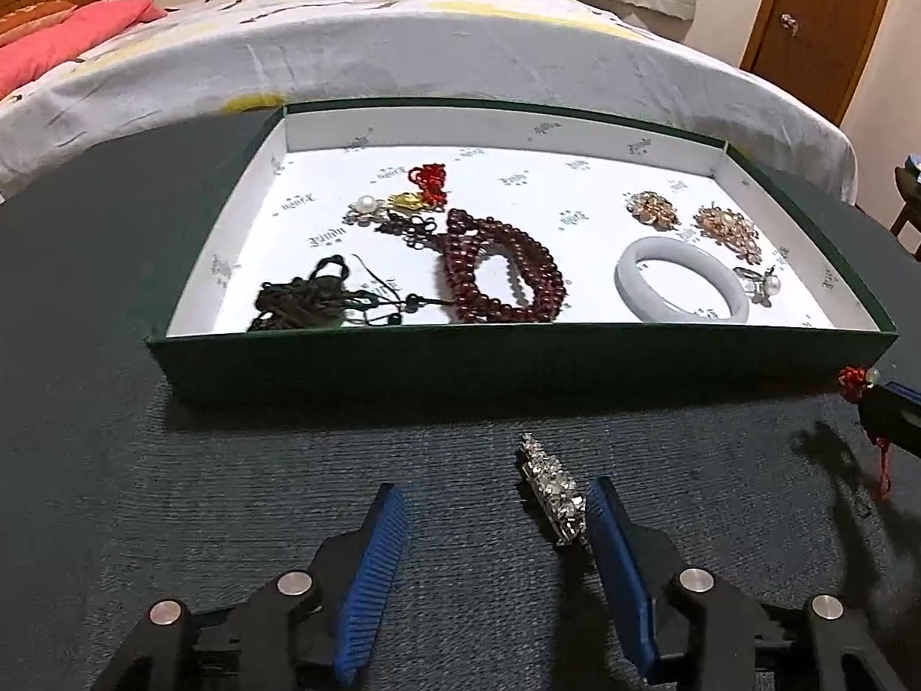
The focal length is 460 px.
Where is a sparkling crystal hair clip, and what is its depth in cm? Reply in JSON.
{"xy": [551, 489], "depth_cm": 13.0}
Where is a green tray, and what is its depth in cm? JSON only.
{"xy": [529, 373], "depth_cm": 14.7}
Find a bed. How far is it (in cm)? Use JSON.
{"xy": [416, 50], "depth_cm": 38.4}
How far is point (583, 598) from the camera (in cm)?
11.7
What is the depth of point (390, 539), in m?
0.10
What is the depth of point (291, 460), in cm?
13.1
